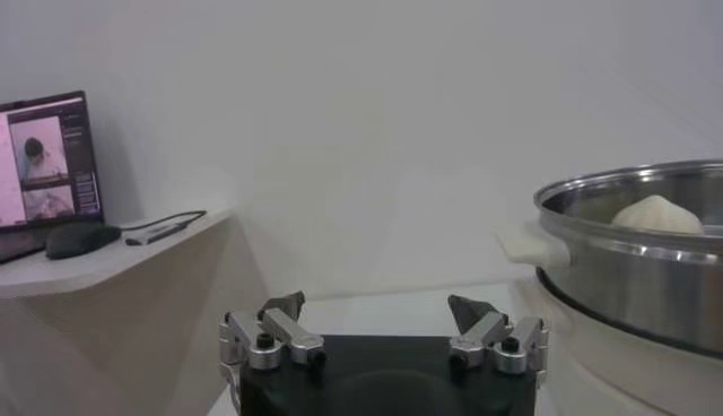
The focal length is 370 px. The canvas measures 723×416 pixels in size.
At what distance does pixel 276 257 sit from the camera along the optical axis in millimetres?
745

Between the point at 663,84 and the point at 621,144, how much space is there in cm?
10.7

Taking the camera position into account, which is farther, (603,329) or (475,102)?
(475,102)

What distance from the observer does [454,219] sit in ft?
2.231

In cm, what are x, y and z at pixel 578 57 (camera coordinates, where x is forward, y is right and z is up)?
(60.1, 35.2, 24.8)

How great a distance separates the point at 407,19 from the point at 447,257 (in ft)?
1.389

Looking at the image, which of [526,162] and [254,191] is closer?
[526,162]

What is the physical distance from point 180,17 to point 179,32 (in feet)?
0.084

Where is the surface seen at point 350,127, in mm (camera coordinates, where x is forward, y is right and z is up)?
(673, -23, 149)

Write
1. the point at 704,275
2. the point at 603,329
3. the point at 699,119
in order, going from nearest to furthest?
the point at 704,275 → the point at 603,329 → the point at 699,119

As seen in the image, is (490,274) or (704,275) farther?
(490,274)

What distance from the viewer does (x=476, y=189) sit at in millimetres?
664

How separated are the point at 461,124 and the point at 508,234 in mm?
352

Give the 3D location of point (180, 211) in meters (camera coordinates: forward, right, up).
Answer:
(0.753, -0.373, -0.005)

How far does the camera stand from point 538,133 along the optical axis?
0.632 m

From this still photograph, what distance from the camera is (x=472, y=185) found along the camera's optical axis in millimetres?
664

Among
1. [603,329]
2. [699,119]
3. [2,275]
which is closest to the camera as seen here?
[603,329]

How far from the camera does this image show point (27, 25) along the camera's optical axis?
0.726 meters

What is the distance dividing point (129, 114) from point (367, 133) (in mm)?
478

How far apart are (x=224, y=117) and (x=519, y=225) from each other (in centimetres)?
57.2

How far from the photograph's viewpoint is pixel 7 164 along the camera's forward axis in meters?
0.714

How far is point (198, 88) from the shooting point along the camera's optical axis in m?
0.699

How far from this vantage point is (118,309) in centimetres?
83.0
